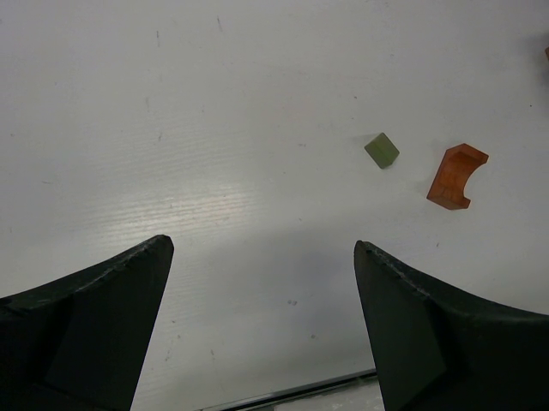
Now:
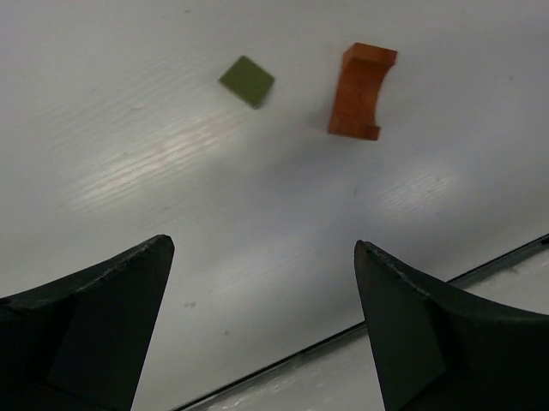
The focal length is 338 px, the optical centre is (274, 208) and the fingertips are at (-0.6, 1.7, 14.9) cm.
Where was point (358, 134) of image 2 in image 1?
[452, 200]
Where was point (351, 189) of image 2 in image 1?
[434, 242]
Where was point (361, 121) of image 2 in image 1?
[454, 193]
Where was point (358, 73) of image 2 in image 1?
[458, 162]
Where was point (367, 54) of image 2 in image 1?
[469, 152]
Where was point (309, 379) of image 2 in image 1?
[368, 400]
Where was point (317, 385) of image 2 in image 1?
[374, 407]
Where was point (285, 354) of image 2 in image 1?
[353, 371]
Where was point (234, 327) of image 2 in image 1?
[319, 334]
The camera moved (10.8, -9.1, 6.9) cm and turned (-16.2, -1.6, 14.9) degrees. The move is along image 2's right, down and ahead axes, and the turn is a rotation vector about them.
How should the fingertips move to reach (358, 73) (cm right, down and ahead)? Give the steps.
In image 1: (458, 162)
Lens distortion: small
Without the rotation = (458, 162) rotated by (16.2, 1.6, -14.9) degrees = (457, 2)
Disparity in x = 457 - 358 = 99 px
Pixels from centre = 457 - 274 = 183 px
Depth = (focal length × move right - pixels from centre × move ahead) / disparity = (338 × 10.8 - 183 × 6.9) / 99 = (3650.4 - 1262.7) / 99 = 2387.7 / 99 = 24.1 cm
Right of the camera ≈ 6.1 cm
Down from the camera ≈ -9.8 cm
Offset = (right, down, depth) - fingertips = (6.1, -9.8, 24.1) - (-0.6, 1.7, 14.9) = (6.7, -11.5, 9.2) cm
Would closing now pinch that exact spot? no
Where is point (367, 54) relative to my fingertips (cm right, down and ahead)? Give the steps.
In image 1: (469, 152)
Lens distortion: small
Without the rotation = (469, 152) rotated by (16.2, 1.6, -14.9) degrees = (469, -14)
Disparity in x = 469 - 367 = 102 px
Pixels from centre = 469 - 274 = 195 px
Depth = (focal length × move right - pixels from centre × move ahead) / disparity = (338 × 10.8 - 195 × 6.9) / 102 = (3650.4 - 1345.5) / 102 = 2304.9 / 102 = 22.6 cm
Right of the camera ≈ 6.3 cm
Down from the camera ≈ -10.4 cm
Offset = (right, down, depth) - fingertips = (6.3, -10.4, 22.6) - (-0.6, 1.7, 14.9) = (6.9, -12.1, 7.7) cm
Would closing now pinch that exact spot? no
